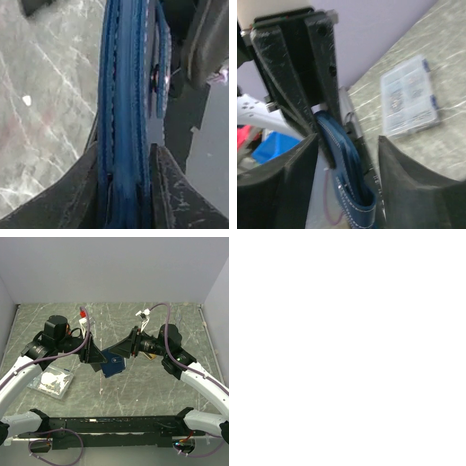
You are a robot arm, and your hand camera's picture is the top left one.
what is distance of the spot at pixel [119, 129] to the camera

Approximately 0.108 metres.

depth check: the spot at pixel [144, 200] vs the spot at pixel [71, 8], which is farther

The spot at pixel [71, 8].

What's the depth of the spot at pixel [199, 71] in this frame?

Approximately 0.113 metres.

What distance is the spot at pixel [186, 168] from the camera at?

Approximately 0.553 metres.

In this picture, how far from the camera is the spot at pixel [38, 106]?

Approximately 0.469 metres.

Would you say the spot at pixel [72, 87] sits under 0.76 metres away from the camera?

Yes.

Please compute the straight-line distance between the spot at pixel [38, 106] and the spot at pixel [186, 168].

Approximately 0.188 metres.

